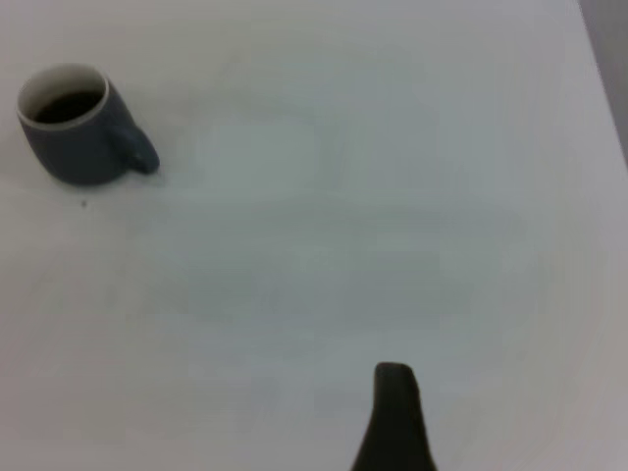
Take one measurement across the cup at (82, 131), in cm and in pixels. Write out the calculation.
Actual size: about 9.7 cm
Edge pixels: (38, 160), (124, 104)
Size in pixels = sqrt((124 - 38)^2 + (160 - 104)^2) = 103 px
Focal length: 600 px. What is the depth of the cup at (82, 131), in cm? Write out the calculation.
Distance = focal length * actual size / size in pixels = 600 * 9.7 / 103 = 56.5 cm
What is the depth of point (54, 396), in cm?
47.5
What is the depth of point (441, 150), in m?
0.601
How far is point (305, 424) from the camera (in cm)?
46.6
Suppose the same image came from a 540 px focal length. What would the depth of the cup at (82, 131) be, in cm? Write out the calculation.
Distance = focal length * actual size / size in pixels = 540 * 9.7 / 103 = 50.9 cm
